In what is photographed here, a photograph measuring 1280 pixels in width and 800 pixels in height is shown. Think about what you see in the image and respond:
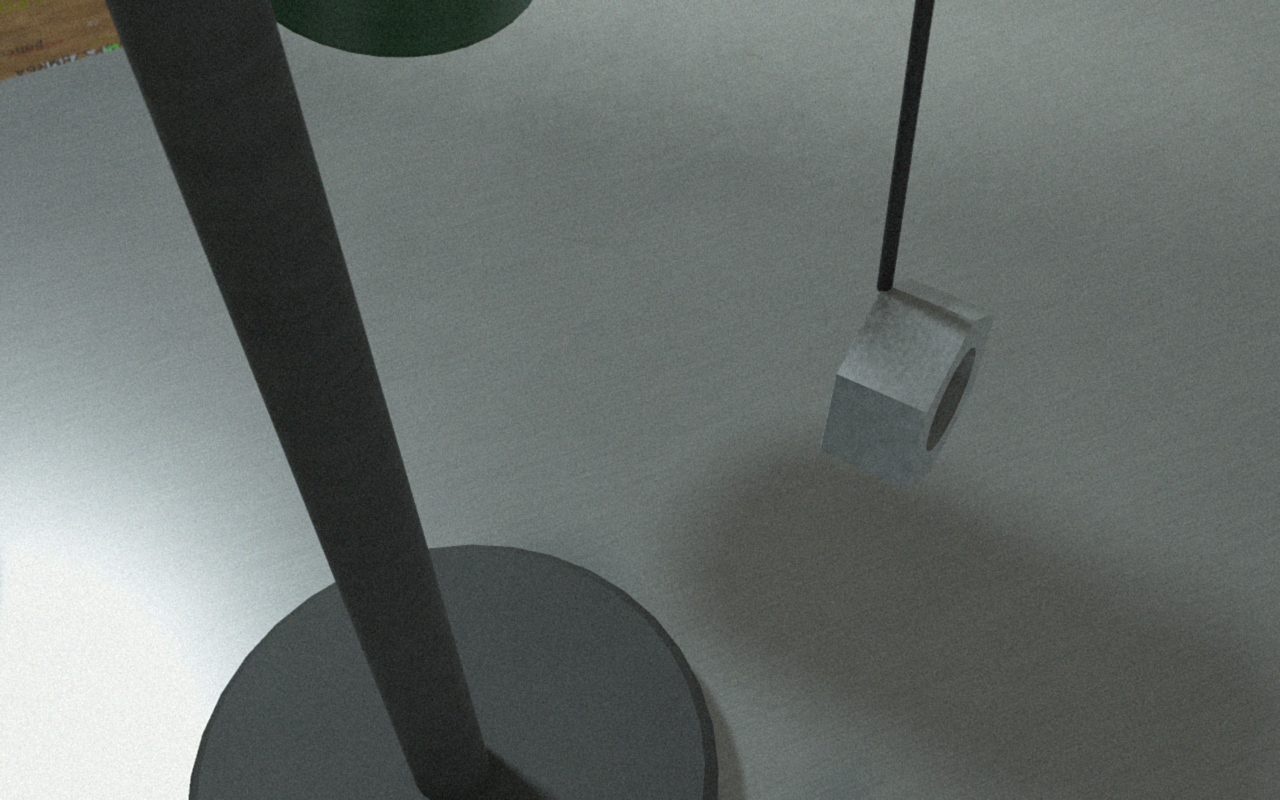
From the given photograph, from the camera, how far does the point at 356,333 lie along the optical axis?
20.9 cm

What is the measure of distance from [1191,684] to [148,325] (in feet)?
0.960

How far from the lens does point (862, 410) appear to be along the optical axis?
26.1 centimetres

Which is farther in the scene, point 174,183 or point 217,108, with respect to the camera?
point 174,183

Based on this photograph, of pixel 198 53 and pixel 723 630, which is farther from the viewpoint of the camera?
pixel 723 630

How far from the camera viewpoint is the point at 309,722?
1.117 feet

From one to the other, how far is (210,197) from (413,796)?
0.612 ft

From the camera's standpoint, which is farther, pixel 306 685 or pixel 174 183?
pixel 174 183

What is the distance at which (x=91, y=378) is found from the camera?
420mm

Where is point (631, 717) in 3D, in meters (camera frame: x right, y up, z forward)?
(-0.002, -0.071, 0.338)

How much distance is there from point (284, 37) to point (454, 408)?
169 mm

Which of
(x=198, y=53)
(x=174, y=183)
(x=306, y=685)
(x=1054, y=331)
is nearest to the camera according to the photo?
(x=198, y=53)

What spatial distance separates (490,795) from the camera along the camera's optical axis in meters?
0.329

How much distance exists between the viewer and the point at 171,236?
17.75 inches

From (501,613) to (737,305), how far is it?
12.1 centimetres

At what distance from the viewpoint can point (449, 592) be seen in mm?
359

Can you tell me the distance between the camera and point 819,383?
0.409 meters

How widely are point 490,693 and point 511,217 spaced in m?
0.162

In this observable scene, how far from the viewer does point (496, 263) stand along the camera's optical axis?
44.0 cm

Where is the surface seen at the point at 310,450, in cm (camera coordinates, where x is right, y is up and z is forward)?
(-4.8, -0.7, 22.0)

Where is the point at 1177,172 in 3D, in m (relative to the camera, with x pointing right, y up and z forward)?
(0.160, 0.068, 0.451)

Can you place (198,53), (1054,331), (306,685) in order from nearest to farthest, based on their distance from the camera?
(198,53)
(306,685)
(1054,331)

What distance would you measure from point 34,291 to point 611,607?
205 mm
